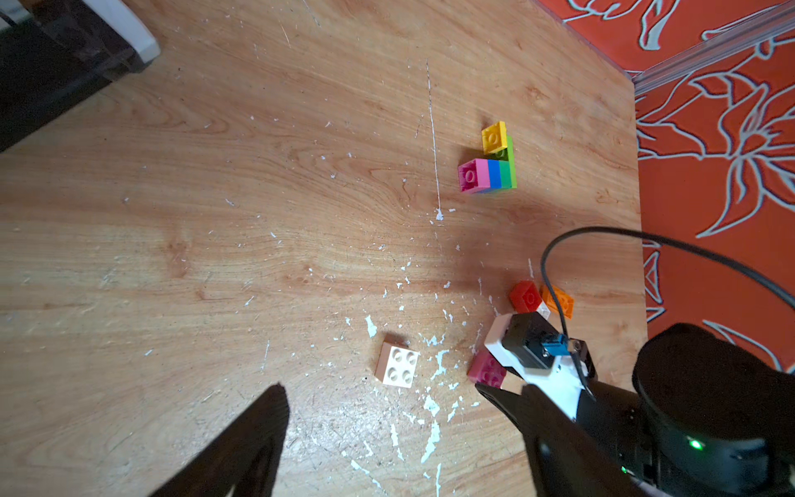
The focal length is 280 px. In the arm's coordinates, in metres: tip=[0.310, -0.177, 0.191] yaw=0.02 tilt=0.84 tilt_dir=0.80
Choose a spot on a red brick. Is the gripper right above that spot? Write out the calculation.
Red brick: at (525, 297)
Spot straight below the gripper: (274, 320)
Gap right in the image ≈ 0.318 m
Gap up in the image ≈ 0.000 m
Image right, in the arm's axes = (cos(yaw), sin(yaw)) = (cos(0.02), sin(0.02)) = (1.000, 0.020)
Image up, in the arm's axes = (-sin(yaw), cos(yaw)) = (-0.020, 1.000)
Move = gap right * image right + gap up * image up = 0.318 * (1.000, 0.020) + 0.000 * (-0.020, 1.000) = (0.318, 0.006) m
Goal = tip + move = (0.310, -0.177) + (0.318, 0.006) = (0.628, -0.171) m
Length of the move = sqrt(0.318^2 + 0.006^2) = 0.318 m
Lined up (within 0.02 m)? 0.318 >= 0.02, so no
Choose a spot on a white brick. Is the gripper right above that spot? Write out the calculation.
White brick: at (397, 365)
Spot straight below the gripper: (274, 320)
Gap right in the image ≈ 0.117 m
Gap up in the image ≈ -0.053 m
Image right, in the arm's axes = (cos(yaw), sin(yaw)) = (cos(0.02), sin(0.02)) = (1.000, 0.020)
Image up, in the arm's axes = (-sin(yaw), cos(yaw)) = (-0.020, 1.000)
Move = gap right * image right + gap up * image up = 0.117 * (1.000, 0.020) + (-0.053) * (-0.020, 1.000) = (0.118, -0.051) m
Goal = tip + move = (0.310, -0.177) + (0.118, -0.051) = (0.428, -0.228) m
Length of the move = sqrt(0.118^2 + (-0.051)^2) = 0.129 m
Lined up (within 0.02 m)? 0.129 >= 0.02, so no
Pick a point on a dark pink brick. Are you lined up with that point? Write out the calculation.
Dark pink brick: at (488, 370)
Spot straight below the gripper: (274, 320)
Gap right in the image ≈ 0.229 m
Gap up in the image ≈ -0.075 m
Image right, in the arm's axes = (cos(yaw), sin(yaw)) = (cos(0.02), sin(0.02)) = (1.000, 0.020)
Image up, in the arm's axes = (-sin(yaw), cos(yaw)) = (-0.020, 1.000)
Move = gap right * image right + gap up * image up = 0.229 * (1.000, 0.020) + (-0.075) * (-0.020, 1.000) = (0.231, -0.070) m
Goal = tip + move = (0.310, -0.177) + (0.231, -0.070) = (0.541, -0.247) m
Length of the move = sqrt(0.231^2 + (-0.070)^2) = 0.241 m
Lined up (within 0.02 m)? 0.241 >= 0.02, so no
